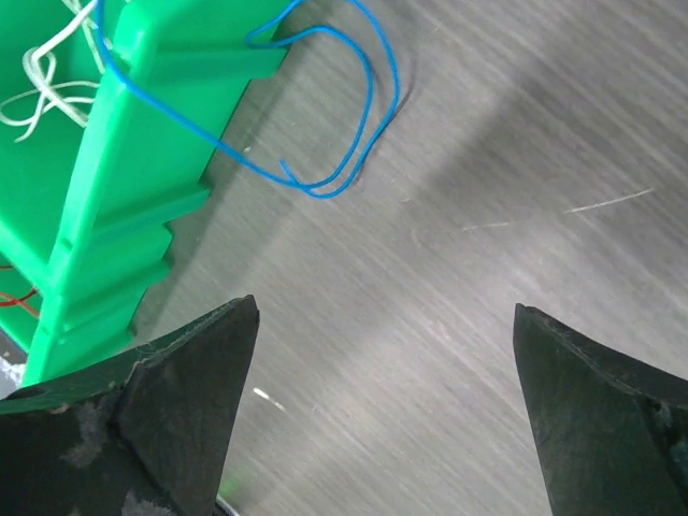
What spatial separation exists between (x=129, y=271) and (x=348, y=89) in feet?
0.55

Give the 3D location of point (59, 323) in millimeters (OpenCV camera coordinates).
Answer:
(-138, 32, 242)

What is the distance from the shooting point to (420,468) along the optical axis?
27.1 centimetres

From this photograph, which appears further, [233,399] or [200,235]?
[200,235]

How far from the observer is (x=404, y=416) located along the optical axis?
260 millimetres

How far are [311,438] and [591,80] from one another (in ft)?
0.86

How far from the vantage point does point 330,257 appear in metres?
0.24

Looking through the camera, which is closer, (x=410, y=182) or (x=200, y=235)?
(x=410, y=182)

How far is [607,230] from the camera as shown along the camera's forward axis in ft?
0.55

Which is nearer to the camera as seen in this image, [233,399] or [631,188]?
[233,399]

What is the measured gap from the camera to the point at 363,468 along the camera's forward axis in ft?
0.97

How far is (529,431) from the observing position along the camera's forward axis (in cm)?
22.2

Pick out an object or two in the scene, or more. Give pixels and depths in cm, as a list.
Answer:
- table [600,226]: 16.7 cm

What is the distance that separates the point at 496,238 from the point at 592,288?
4.4 centimetres

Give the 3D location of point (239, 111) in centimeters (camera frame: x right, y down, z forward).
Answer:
(-5.0, -7.1, 23.0)

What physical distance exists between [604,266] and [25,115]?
0.29m

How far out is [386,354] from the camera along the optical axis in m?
0.25

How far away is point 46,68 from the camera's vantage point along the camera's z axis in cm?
26.2
